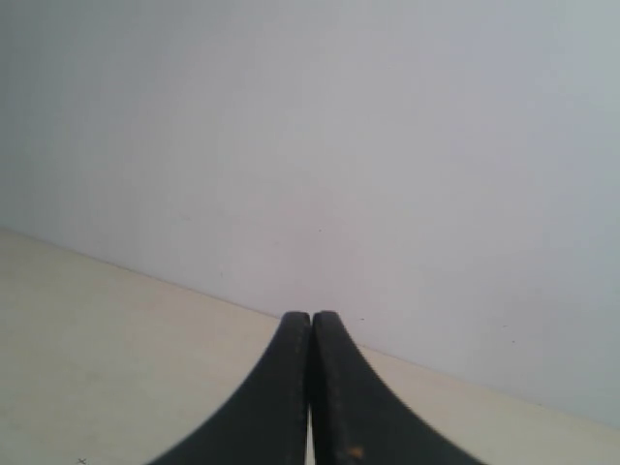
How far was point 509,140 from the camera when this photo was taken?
0.63m

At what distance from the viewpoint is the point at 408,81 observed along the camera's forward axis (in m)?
0.65

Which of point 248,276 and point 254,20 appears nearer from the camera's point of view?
point 254,20

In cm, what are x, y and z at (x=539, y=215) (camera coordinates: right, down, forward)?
(30.5, 0.2, 63.5)

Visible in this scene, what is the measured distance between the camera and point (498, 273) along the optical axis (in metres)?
0.67

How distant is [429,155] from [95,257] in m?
0.63

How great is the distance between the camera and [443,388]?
2.241 ft

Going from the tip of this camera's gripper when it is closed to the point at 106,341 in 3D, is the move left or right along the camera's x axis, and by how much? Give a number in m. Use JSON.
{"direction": "left", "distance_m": 0.270}

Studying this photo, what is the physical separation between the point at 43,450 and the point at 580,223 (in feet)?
2.15

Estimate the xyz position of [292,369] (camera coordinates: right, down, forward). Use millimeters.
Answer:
(-3, 28, 87)

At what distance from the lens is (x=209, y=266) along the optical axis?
81.6 cm

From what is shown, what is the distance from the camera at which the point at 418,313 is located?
717mm

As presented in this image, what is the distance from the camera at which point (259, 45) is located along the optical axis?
2.309ft

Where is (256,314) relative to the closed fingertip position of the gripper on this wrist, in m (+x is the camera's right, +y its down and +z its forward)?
(-0.088, 0.133, 0.675)

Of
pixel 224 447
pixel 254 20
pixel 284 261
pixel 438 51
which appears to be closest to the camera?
pixel 224 447

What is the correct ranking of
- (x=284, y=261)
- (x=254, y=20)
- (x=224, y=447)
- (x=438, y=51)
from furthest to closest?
(x=284, y=261)
(x=254, y=20)
(x=438, y=51)
(x=224, y=447)

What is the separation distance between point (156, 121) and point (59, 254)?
1.033ft

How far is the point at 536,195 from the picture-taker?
2.070ft

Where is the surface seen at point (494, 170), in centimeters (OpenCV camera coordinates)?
(24.8, -5.7, 64.0)

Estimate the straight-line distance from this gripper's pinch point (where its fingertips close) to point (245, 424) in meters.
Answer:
0.05

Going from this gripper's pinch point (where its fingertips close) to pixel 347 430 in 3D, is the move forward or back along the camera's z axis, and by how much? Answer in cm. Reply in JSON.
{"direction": "back", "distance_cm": 5.2}

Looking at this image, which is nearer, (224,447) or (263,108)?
(224,447)

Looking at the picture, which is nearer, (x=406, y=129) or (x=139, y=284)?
(x=406, y=129)

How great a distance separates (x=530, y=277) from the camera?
2.153 ft

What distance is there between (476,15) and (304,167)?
30.5 centimetres

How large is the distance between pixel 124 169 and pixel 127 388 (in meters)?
0.41
